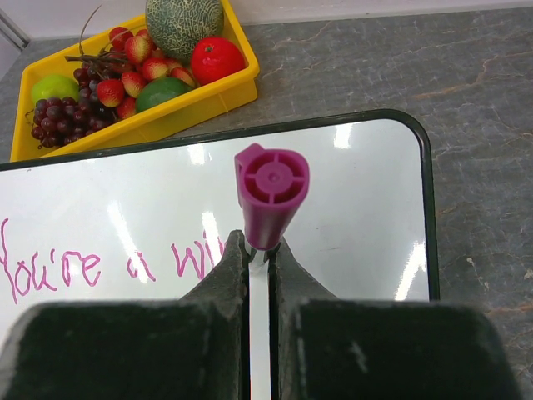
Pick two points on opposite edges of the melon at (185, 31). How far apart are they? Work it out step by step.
Real span ≈ 10.9 cm
Edge pixels: (148, 31), (221, 31)
Span in the image = 221 − 148 = 73 px
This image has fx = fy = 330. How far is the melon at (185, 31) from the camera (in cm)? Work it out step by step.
Depth = focal length × real span / span in the image = 330 × 10.9 / 73 = 49.3 cm
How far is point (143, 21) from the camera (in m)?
0.547
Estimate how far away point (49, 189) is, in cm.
24.0
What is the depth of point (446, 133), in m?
0.384
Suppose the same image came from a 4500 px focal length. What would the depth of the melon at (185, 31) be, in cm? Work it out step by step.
Depth = focal length × real span / span in the image = 4500 × 10.9 / 73 = 671.9 cm
